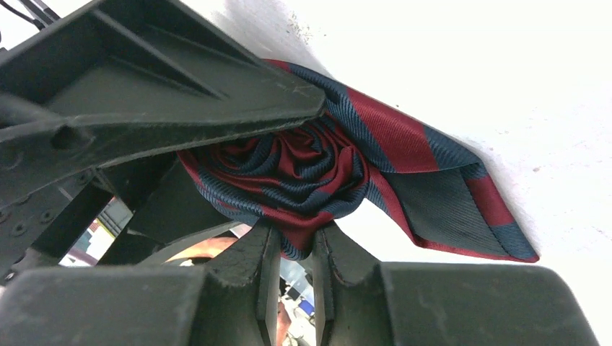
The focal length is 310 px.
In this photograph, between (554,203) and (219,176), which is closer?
(554,203)

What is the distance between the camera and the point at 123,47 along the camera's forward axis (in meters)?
0.103

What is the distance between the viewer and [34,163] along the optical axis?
0.080 metres

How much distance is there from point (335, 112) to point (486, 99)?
54 millimetres

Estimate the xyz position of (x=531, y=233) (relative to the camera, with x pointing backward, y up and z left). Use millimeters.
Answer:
(-105, -21, -77)

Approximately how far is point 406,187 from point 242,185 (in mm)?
67

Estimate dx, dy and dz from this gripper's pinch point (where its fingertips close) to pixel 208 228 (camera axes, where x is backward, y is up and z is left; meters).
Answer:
(-0.011, -0.011, 0.046)

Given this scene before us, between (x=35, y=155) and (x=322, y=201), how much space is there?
0.294 ft

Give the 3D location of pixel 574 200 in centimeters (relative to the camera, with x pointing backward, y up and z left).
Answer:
(-8.5, -0.8, -7.5)

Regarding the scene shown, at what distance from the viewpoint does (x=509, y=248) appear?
10.8 cm

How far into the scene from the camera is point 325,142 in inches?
5.07

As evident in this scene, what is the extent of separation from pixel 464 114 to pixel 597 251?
0.057 metres

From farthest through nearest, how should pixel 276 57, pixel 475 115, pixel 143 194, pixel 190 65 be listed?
pixel 143 194 → pixel 276 57 → pixel 190 65 → pixel 475 115

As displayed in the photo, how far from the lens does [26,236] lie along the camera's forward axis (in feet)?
0.376

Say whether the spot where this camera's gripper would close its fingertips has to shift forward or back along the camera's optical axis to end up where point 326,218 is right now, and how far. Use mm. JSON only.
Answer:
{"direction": "back", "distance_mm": 30}

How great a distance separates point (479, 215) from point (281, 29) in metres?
0.099

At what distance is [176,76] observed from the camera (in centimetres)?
10.5

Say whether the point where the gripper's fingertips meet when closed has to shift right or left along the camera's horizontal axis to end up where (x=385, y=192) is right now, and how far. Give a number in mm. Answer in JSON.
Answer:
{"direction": "right", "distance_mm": 38}

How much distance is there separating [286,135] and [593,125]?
9.6cm

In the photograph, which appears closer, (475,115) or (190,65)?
(475,115)

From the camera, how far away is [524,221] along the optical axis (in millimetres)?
103

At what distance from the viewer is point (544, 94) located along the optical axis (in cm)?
7.2

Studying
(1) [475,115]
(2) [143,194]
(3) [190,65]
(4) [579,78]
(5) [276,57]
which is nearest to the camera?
(4) [579,78]

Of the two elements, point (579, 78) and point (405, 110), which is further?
point (405, 110)

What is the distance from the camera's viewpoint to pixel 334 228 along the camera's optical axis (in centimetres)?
11.0

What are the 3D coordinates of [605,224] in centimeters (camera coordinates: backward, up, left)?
(-8.4, -1.4, -8.2)

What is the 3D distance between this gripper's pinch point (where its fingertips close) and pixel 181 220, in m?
0.062
